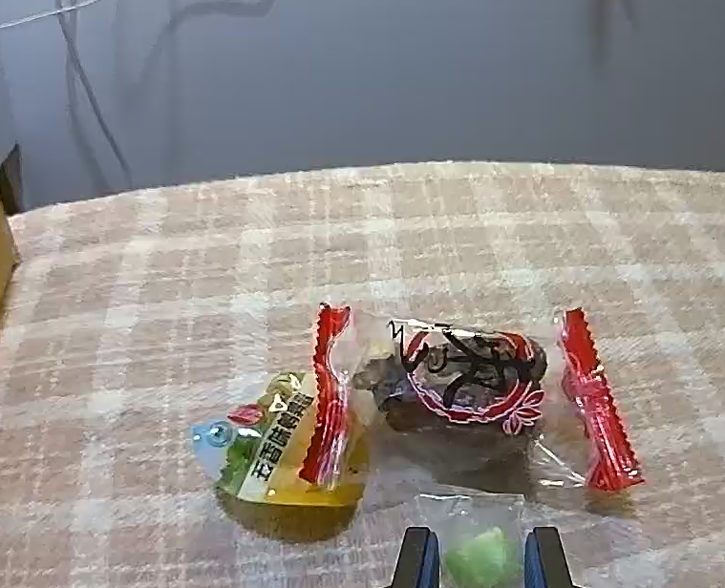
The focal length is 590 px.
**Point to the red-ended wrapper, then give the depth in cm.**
(464, 382), 14.1 centimeters

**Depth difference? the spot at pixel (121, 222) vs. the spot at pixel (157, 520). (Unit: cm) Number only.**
9.9

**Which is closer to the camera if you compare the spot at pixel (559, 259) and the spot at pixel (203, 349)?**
spot at pixel (203, 349)

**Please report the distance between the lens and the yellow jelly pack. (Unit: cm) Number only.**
14.1

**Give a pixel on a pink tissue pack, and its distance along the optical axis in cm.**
Can't see any pink tissue pack.

